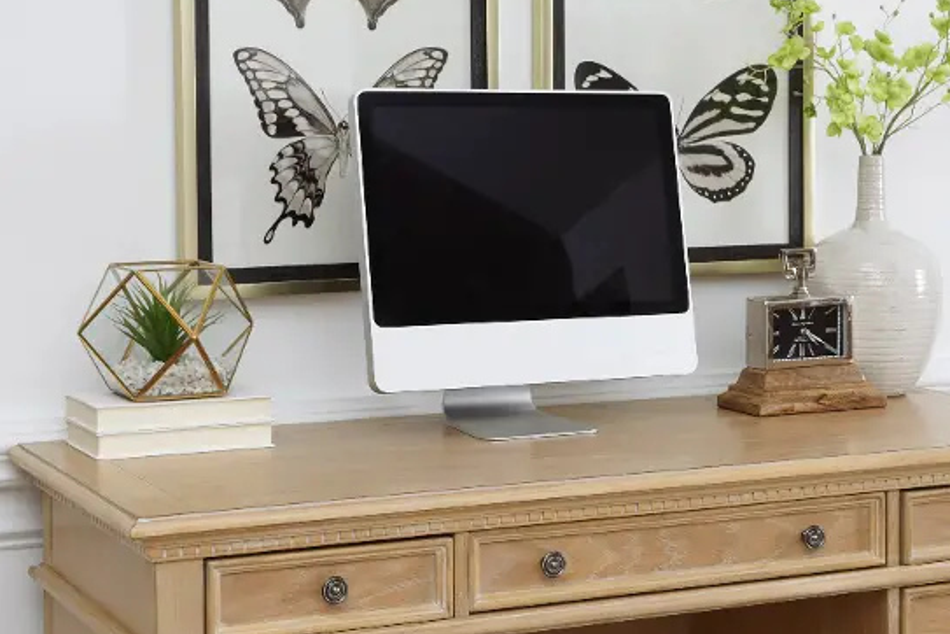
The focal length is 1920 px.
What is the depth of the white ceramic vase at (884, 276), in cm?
273.8
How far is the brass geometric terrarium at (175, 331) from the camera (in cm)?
233.6
